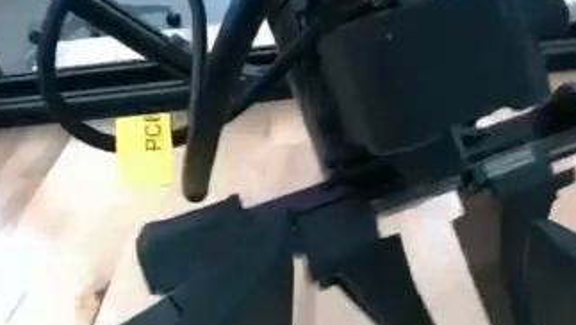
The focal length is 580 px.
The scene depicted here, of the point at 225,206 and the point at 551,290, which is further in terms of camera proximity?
the point at 225,206

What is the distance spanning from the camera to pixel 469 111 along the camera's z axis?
0.132 metres

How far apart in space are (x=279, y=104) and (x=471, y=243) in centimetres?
32.5

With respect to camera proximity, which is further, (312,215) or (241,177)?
(241,177)

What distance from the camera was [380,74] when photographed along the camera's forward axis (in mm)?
133

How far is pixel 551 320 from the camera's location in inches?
3.53

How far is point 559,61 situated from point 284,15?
37.2cm

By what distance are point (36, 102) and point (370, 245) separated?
46.0cm

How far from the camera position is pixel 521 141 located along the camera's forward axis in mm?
190

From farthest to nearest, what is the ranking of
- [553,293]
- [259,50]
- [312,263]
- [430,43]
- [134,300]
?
[259,50] → [134,300] → [312,263] → [430,43] → [553,293]

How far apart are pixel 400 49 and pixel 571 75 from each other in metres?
0.416

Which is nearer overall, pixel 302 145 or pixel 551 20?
pixel 551 20

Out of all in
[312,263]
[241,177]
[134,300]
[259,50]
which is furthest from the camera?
[259,50]

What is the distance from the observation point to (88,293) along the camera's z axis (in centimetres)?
36.7

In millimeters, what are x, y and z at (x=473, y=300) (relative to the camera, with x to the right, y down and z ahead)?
(103, 76, 308)

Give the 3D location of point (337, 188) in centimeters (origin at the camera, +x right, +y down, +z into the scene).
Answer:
(1.6, 0.8, 18.4)

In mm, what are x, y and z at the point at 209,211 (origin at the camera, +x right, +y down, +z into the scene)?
(-23, 14, 175)

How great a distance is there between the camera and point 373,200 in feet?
0.600

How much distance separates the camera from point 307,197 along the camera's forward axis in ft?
0.612

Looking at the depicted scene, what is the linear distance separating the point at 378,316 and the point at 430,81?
0.270ft

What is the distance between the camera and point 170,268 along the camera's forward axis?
16.8cm

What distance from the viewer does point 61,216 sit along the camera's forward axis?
43.4cm

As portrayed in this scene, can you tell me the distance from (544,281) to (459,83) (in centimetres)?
5.5
